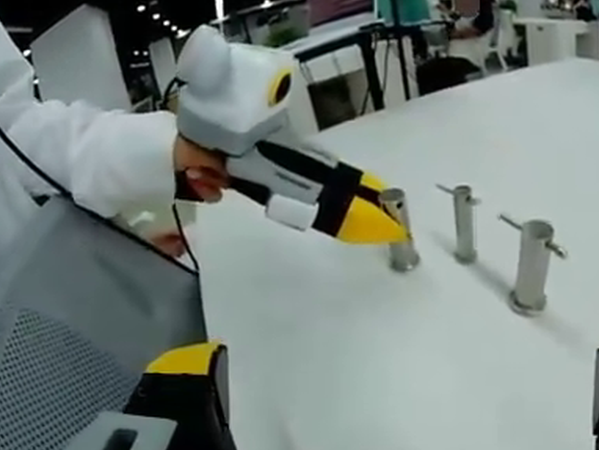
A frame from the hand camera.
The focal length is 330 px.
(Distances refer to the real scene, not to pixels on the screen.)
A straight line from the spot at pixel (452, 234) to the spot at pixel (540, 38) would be three hundred forty-three centimetres long.
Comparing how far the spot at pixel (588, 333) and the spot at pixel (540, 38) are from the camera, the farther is the spot at pixel (540, 38).
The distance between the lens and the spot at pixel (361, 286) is twenty-six centimetres.
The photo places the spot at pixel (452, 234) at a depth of twenty-seven centimetres.
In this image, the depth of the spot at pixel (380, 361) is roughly nineteen centimetres.
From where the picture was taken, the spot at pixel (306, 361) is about twenty-two centimetres away.
